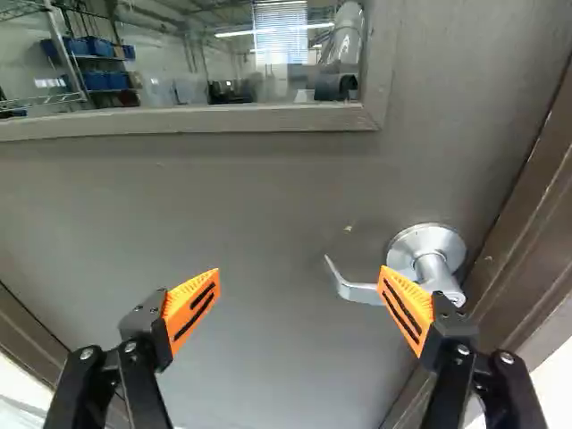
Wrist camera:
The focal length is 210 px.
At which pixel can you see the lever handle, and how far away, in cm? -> <359, 290>, 22 centimetres
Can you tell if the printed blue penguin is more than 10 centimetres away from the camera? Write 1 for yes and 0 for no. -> printed blue penguin not found
